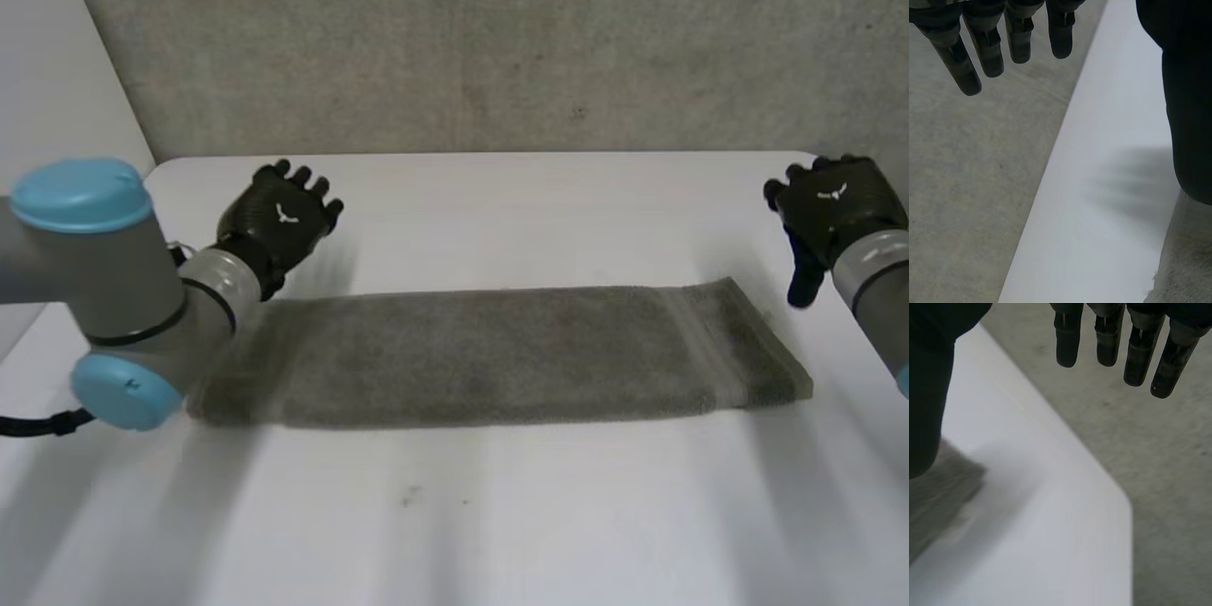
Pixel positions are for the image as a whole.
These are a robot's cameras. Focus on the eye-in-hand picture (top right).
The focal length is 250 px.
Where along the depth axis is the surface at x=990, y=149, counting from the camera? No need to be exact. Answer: 55 cm.
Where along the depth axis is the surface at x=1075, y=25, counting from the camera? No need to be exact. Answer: 64 cm.
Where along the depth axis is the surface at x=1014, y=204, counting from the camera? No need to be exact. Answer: 57 cm.
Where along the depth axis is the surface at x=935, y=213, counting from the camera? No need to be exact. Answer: 51 cm.
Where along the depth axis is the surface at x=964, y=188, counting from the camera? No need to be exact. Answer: 53 cm.
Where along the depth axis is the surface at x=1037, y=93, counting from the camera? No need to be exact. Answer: 59 cm.
